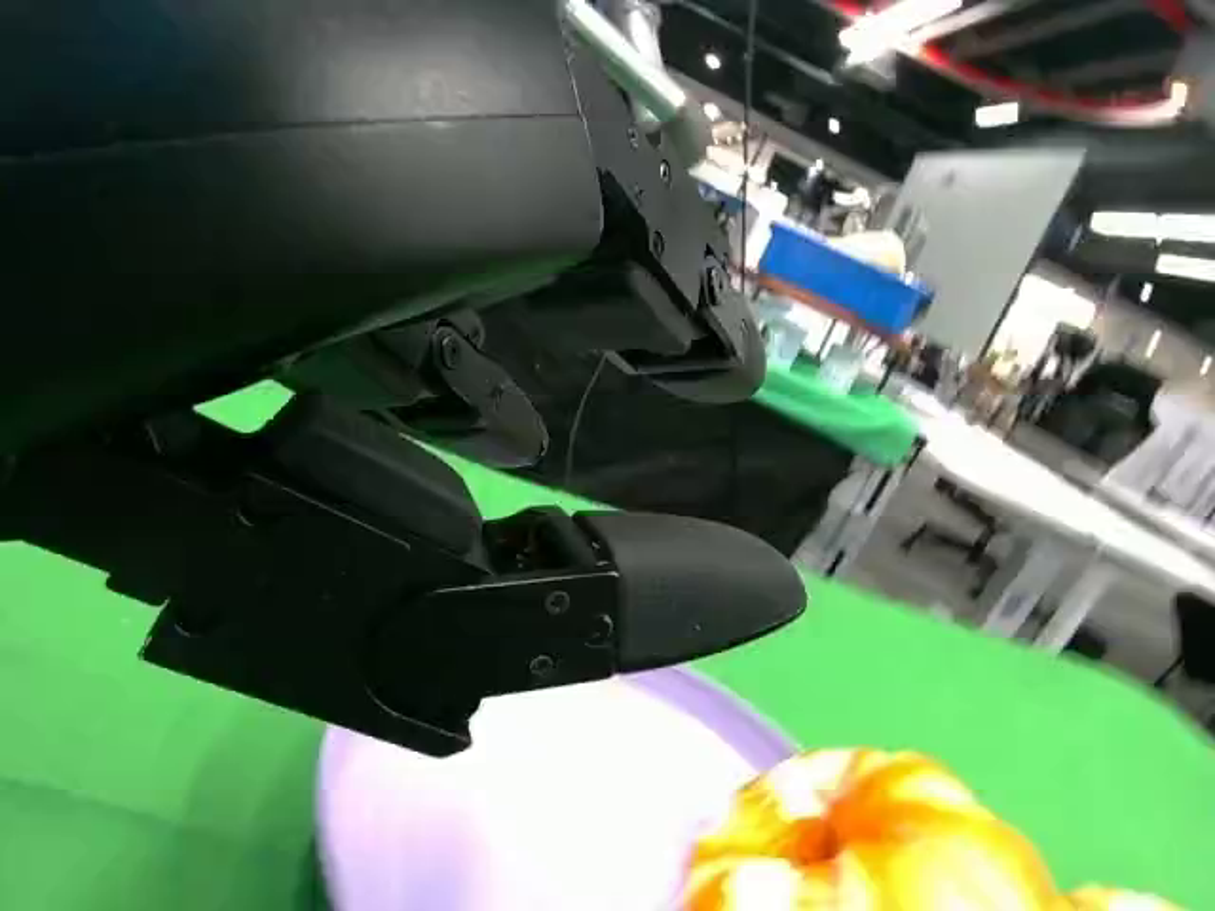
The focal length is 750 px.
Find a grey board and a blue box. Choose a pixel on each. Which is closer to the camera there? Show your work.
Grey board: pixel (997, 236), depth ≈ 127.7 cm
Blue box: pixel (845, 276), depth ≈ 105.4 cm
Comparison: 105.4 < 127.7
Closer: blue box
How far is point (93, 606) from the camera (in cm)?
25.5
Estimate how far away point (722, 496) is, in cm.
101.6
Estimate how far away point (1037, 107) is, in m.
5.11
